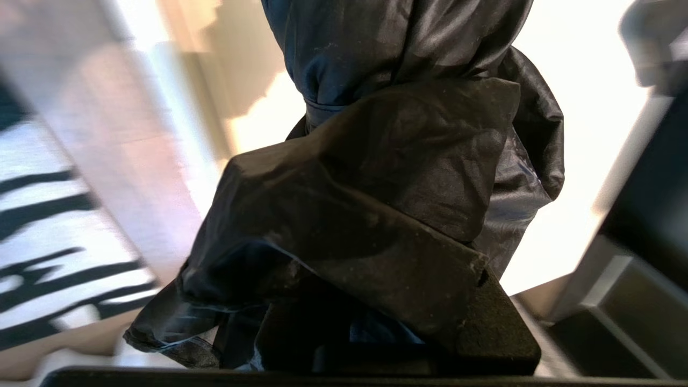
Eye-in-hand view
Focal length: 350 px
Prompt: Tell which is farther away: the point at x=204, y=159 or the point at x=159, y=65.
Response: point at x=204, y=159

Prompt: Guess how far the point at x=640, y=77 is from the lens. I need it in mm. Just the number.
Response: 318

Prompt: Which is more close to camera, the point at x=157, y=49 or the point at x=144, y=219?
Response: point at x=157, y=49

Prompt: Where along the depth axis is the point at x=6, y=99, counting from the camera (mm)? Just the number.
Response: 517

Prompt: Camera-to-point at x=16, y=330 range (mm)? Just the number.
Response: 760

